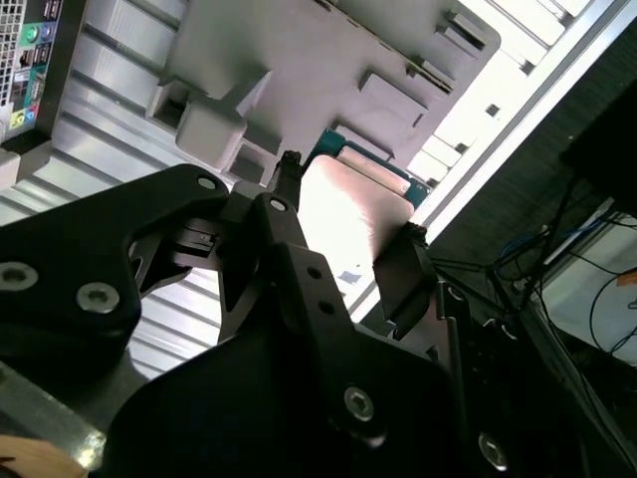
Operator: Depth-wise, which is further back, the point at <564, 258> or the point at <256, 145>?
Robot: That would be the point at <564, 258>.
Operator: Under 7 centimetres from the camera, the point at <321, 160>? Return a boolean.
Robot: false
Operator: How far back from the point at <424, 26> is the point at <561, 165> along the optical axis in cm?
Robot: The point at <561, 165> sits 93.1 centimetres further back.
